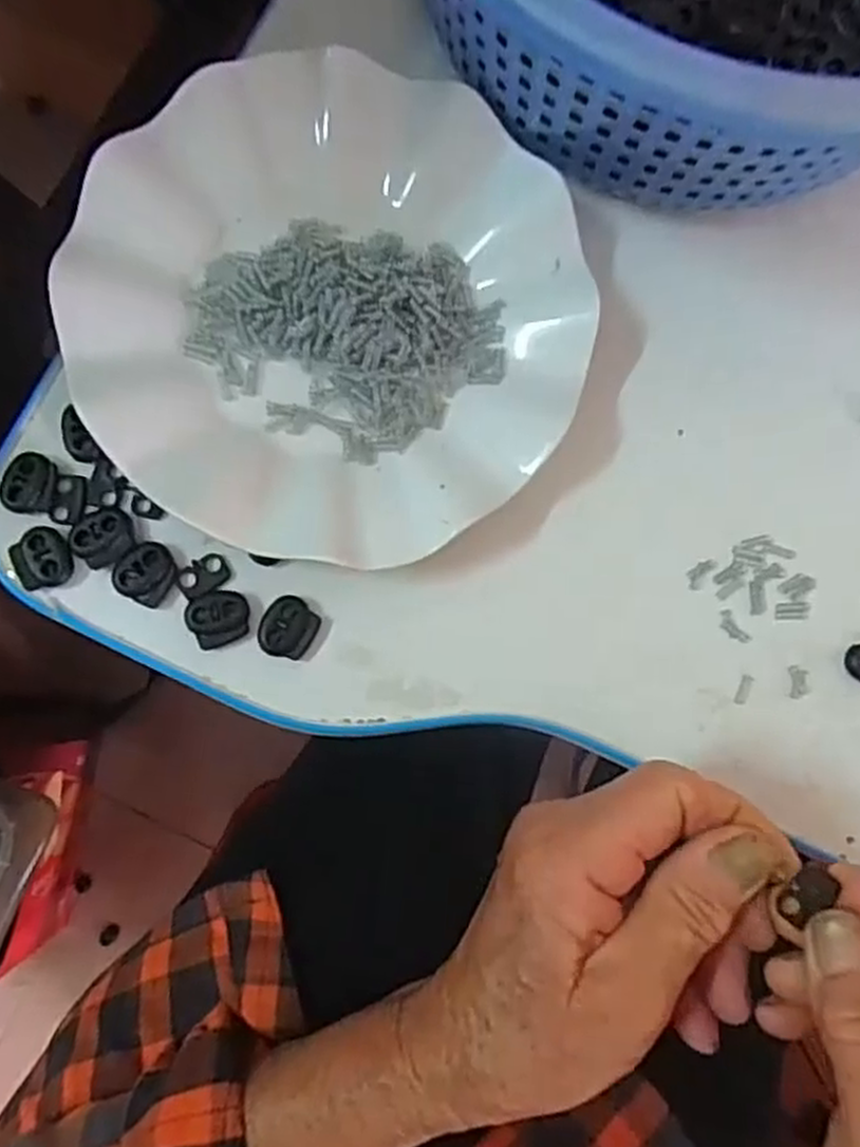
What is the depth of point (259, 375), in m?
0.280
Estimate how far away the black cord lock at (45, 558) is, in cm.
28.3
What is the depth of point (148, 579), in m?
0.281
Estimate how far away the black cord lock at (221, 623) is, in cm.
28.4
